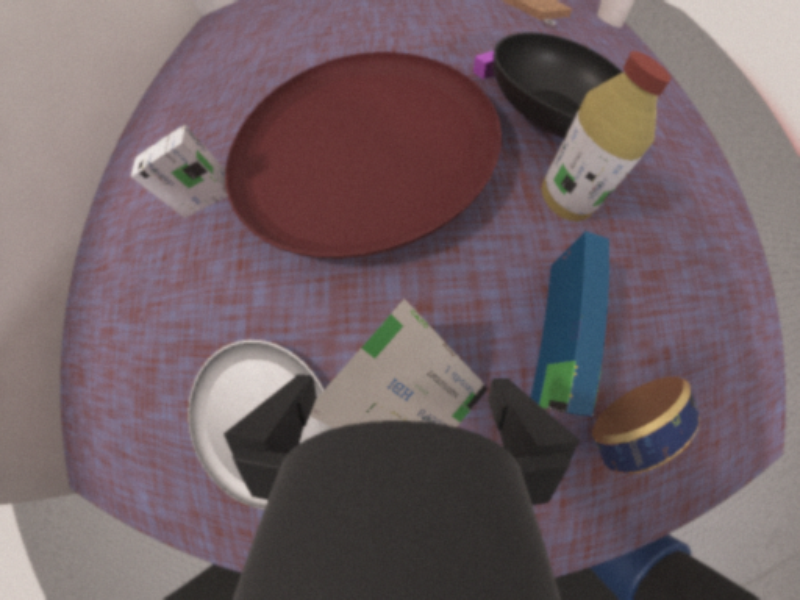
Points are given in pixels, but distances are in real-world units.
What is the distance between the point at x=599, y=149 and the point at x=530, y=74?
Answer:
214 millimeters.
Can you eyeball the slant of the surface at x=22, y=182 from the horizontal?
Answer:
90 deg.
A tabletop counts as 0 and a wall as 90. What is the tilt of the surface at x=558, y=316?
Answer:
90 deg.
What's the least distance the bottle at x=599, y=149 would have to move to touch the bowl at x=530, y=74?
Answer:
9 millimeters.
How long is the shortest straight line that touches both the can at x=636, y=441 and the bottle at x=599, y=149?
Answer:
156 millimeters.
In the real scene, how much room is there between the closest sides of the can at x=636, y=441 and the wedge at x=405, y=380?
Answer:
92 millimeters.
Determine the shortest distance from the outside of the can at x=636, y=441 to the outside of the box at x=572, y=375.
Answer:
31 millimeters.
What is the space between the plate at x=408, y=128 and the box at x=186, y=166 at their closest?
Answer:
11 millimeters.
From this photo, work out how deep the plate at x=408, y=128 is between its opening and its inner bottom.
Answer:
25 millimeters.
